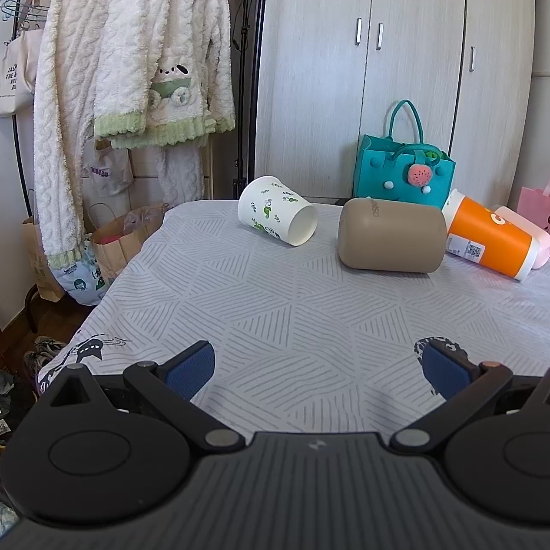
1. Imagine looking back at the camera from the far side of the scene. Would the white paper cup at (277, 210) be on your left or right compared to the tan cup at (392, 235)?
Right.
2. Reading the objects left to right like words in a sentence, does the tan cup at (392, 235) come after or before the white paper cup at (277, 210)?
After.
